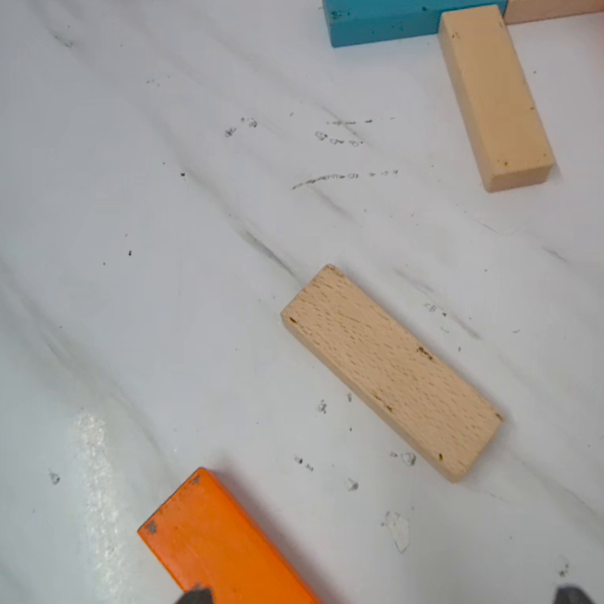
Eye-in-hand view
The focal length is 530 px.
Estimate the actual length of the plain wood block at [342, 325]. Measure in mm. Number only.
88

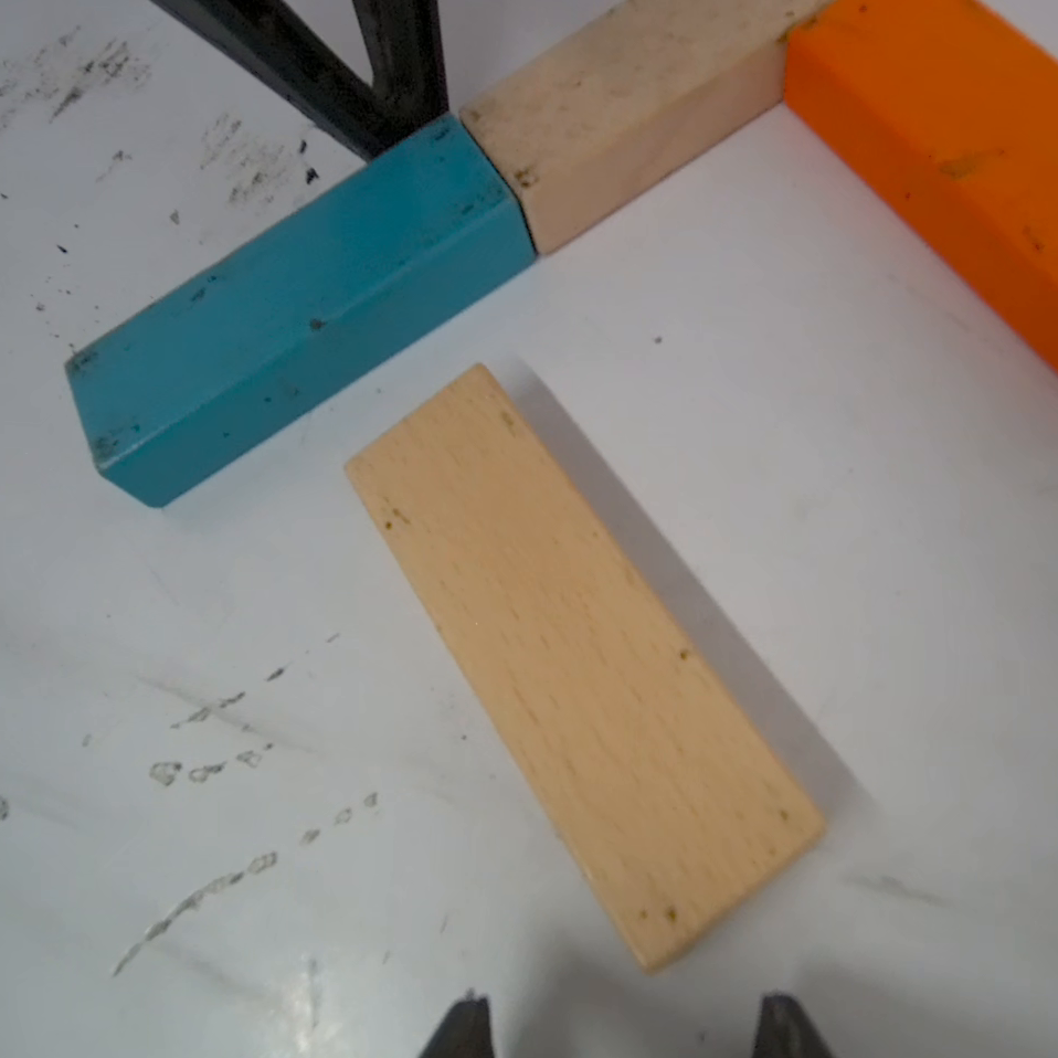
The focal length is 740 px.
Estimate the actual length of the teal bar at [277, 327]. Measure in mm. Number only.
87

